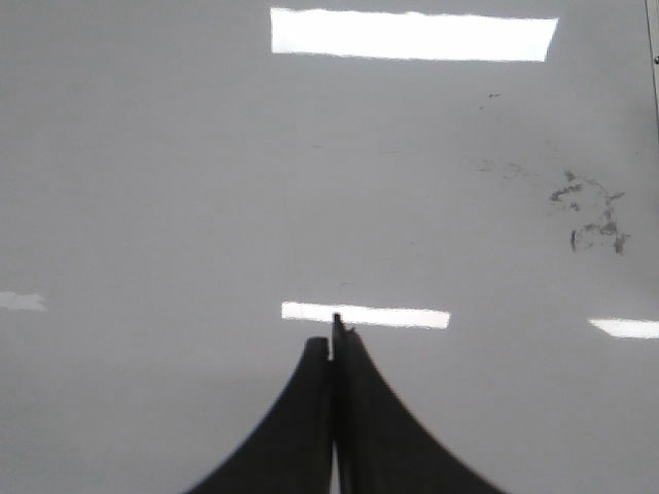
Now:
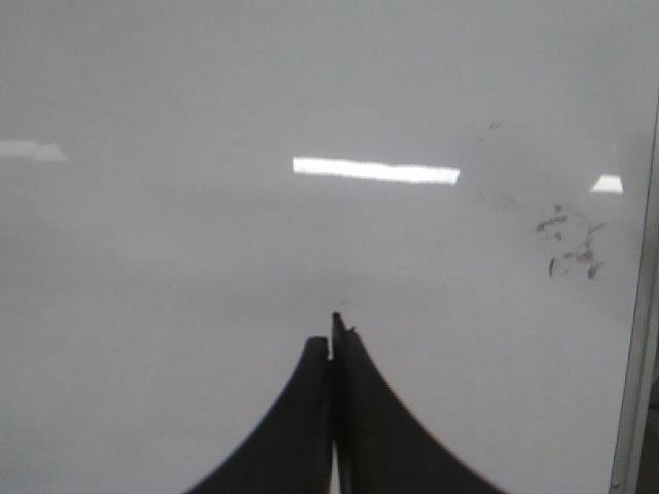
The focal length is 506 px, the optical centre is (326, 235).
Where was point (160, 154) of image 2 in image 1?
[145, 124]
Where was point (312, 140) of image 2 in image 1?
[307, 110]
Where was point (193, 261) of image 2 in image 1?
[171, 237]
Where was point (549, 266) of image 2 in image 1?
[570, 239]
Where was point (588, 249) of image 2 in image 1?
[610, 220]
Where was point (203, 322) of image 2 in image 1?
[177, 308]
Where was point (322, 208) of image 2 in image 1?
[318, 178]
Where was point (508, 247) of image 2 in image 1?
[522, 218]
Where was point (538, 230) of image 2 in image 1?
[552, 200]
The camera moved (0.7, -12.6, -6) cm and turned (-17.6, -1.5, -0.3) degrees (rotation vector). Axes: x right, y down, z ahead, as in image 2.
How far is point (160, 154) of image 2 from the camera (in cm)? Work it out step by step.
In image 1: (145, 124)
Lens distortion: small
With the camera's turn undone = (145, 124) rotated by (17.6, 1.5, 0.3) degrees = (139, -56)
Disparity in y = -56 - 154 = -210 px
Pixels from centre = -56 - 235 = -291 px
Depth = (focal length * move down - pixels from centre * move ahead) / disparity = (506 * (-12.6) - (-291) * (-6)) / (-210) = (-6375.6 - 1746) / (-210) = -8121.6 / (-210) = 38.7 cm
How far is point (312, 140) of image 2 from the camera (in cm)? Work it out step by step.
In image 1: (307, 110)
Lens distortion: small
With the camera's turn undone = (307, 110) rotated by (17.6, 1.5, 0.3) degrees = (320, -75)
Disparity in y = -75 - 140 = -215 px
Pixels from centre = -75 - 235 = -310 px
Depth = (focal length * move down - pixels from centre * move ahead) / disparity = (506 * (-12.6) - (-310) * (-6)) / (-215) = (-6375.6 - 1860) / (-215) = -8235.6 / (-215) = 38.3 cm
